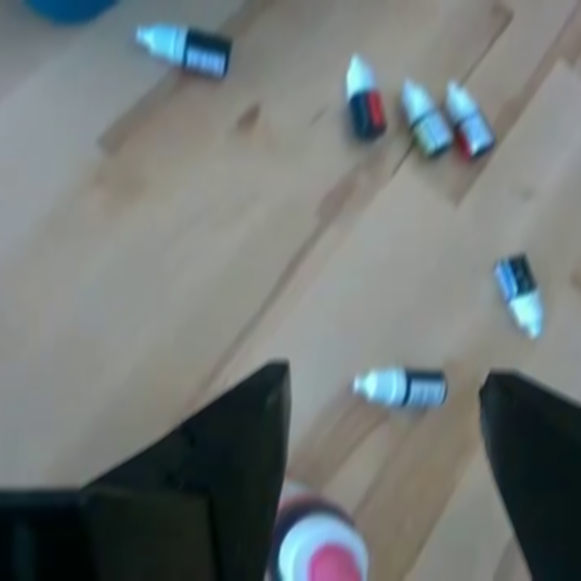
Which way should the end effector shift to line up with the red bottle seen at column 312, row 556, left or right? Left
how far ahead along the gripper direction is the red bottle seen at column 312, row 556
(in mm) 29 millimeters
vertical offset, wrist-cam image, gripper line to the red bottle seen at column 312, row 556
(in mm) Down 77 millimeters
